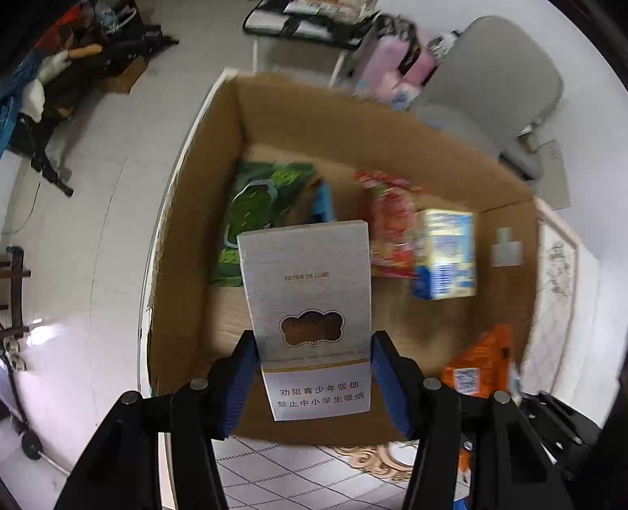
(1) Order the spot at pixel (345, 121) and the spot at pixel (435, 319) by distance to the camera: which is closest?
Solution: the spot at pixel (345, 121)
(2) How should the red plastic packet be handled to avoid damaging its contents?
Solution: Grip it gently without squeezing.
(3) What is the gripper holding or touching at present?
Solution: The gripper is holding a pale carton with Chinese text between its two fingers.
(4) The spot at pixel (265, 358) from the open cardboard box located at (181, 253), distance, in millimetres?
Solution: ~114 mm
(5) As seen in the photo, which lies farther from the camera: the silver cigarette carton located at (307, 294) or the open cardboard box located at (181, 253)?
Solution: the open cardboard box
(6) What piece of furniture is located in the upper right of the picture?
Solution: It is a grey chair.
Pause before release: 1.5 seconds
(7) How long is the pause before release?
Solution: 1.5 seconds
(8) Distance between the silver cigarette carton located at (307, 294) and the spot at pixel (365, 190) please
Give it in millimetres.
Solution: ~217 mm
